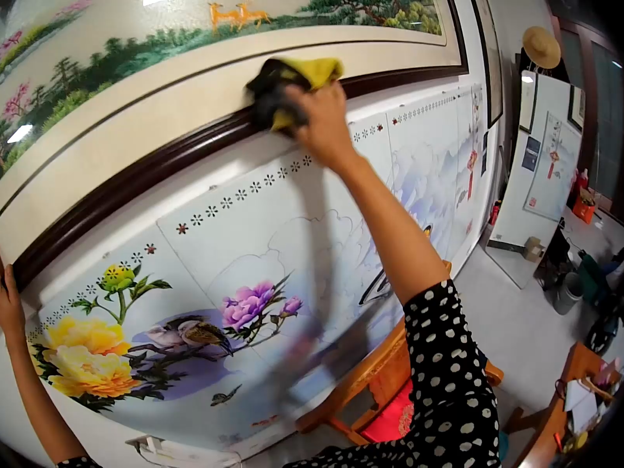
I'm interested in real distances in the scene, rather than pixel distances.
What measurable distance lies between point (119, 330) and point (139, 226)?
20.5 cm

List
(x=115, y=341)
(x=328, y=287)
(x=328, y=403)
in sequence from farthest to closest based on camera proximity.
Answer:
(x=328, y=287) > (x=328, y=403) > (x=115, y=341)

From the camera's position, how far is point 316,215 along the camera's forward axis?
0.462 metres

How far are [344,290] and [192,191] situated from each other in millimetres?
470

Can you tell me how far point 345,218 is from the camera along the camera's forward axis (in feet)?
1.706

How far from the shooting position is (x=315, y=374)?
0.783 m

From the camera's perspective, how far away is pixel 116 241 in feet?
0.857

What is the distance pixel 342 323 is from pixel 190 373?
47.0cm

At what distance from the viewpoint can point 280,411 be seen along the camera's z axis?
30.23 inches

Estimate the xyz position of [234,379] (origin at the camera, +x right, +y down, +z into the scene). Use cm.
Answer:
(-19.2, 38.3, 51.7)

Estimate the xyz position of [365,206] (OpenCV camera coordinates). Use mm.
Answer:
(73, -37, 323)

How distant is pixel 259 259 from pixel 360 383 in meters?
0.380

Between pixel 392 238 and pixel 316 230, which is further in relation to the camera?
pixel 316 230

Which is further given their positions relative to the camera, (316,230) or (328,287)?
(328,287)

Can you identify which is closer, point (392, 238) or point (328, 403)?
point (392, 238)

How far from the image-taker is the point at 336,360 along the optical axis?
0.821 metres

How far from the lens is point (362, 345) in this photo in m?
0.883

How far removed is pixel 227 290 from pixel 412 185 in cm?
57.1

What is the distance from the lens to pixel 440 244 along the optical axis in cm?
103.6

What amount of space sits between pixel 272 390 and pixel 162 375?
390 millimetres

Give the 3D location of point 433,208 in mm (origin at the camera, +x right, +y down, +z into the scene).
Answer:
(461, -89, 821)

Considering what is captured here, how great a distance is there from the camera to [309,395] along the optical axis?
2.676ft

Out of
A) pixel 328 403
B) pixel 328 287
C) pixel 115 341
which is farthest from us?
pixel 328 287
